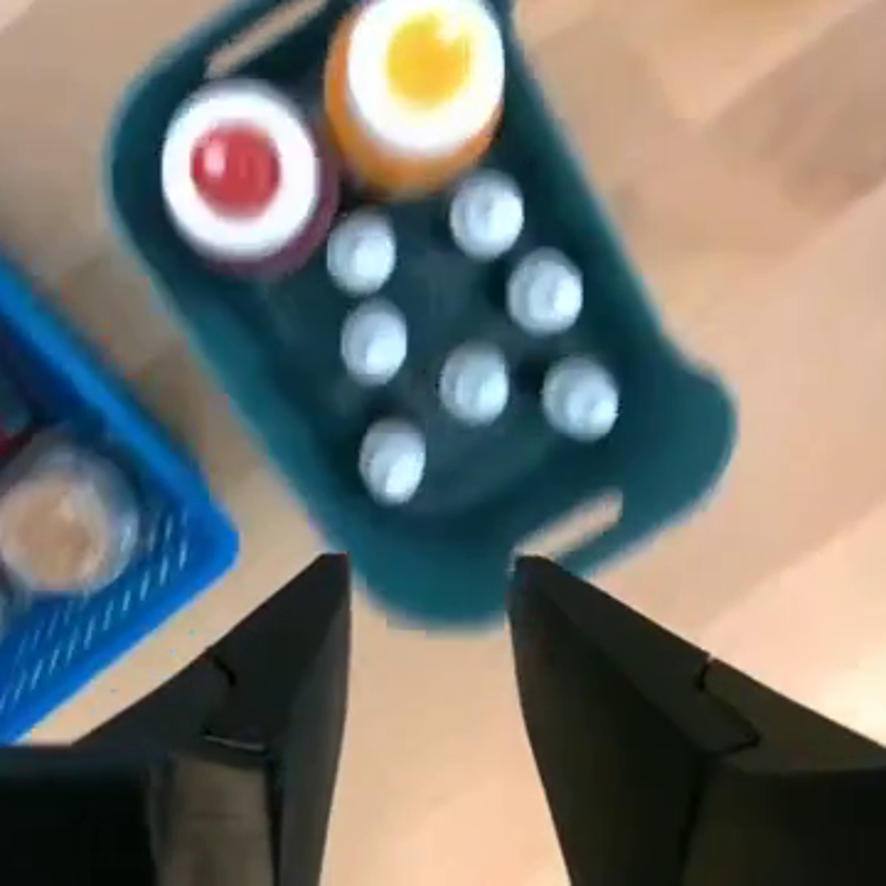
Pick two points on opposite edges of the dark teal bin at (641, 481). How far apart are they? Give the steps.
Real size ≈ 10.2 cm
Edge pixels: (229, 390), (588, 191)
Size in the image = √((588 - 229)² + (390 - 191)²) = 410 px
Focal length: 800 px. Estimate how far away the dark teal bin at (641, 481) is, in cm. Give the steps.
Distance = focal length · real size / size in the image = 800 · 10.2 / 410 = 19.9 cm
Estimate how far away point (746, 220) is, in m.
0.240
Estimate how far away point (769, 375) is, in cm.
25.3
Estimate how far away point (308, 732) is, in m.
0.073
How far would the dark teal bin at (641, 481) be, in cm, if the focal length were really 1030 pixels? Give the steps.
Distance = focal length · real size / size in the image = 1030 · 10.2 / 410 = 25.6 cm
